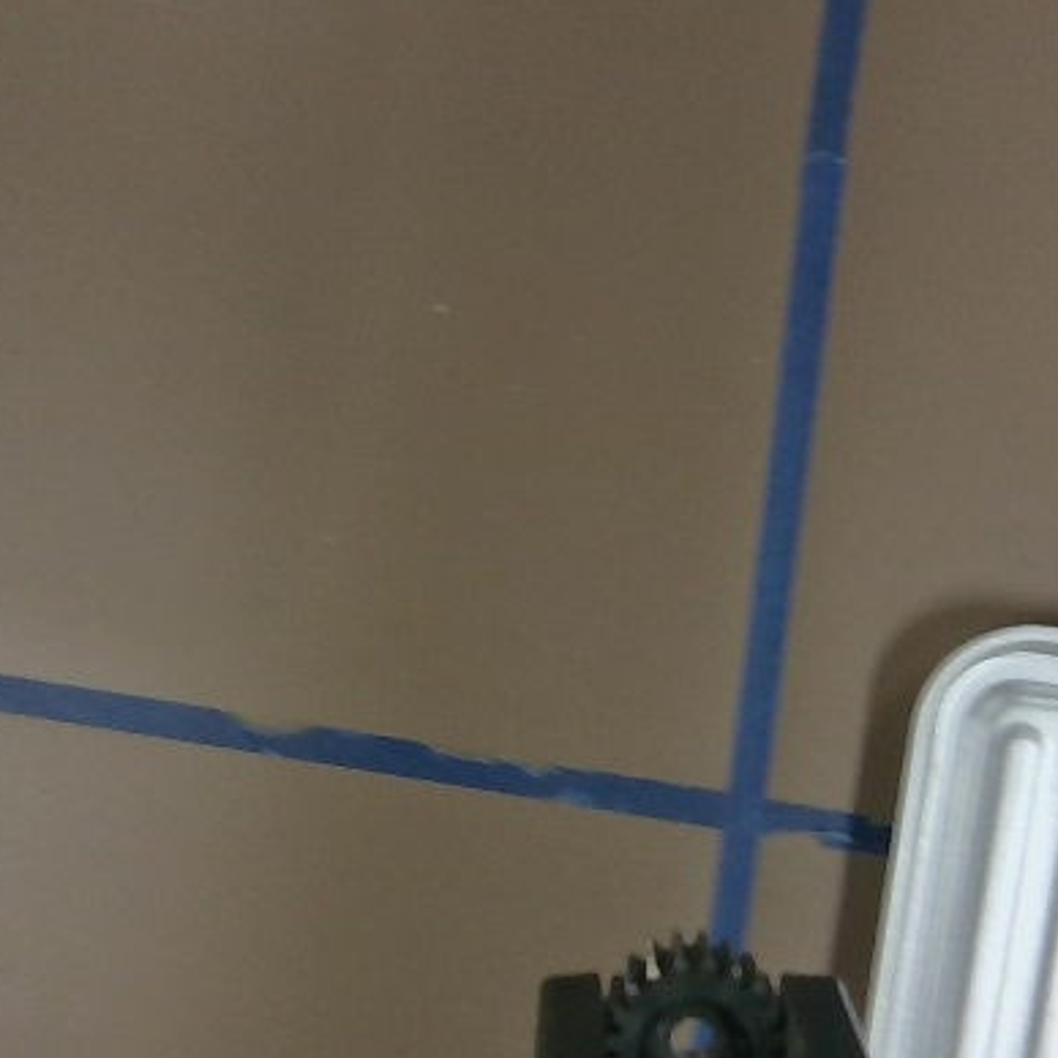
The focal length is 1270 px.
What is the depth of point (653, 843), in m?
0.324
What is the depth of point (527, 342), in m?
0.311
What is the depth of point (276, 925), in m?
0.333
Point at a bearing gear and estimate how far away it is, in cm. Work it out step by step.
Pixel: (696, 1023)
Edges: (609, 1036), (781, 1036)
Span in pixels = 781 - 609 = 172 px
Actual span ≈ 2.0 cm
Depth = focal length * actual span / span in pixels = 1270 * 2.0 / 172 = 14.8 cm
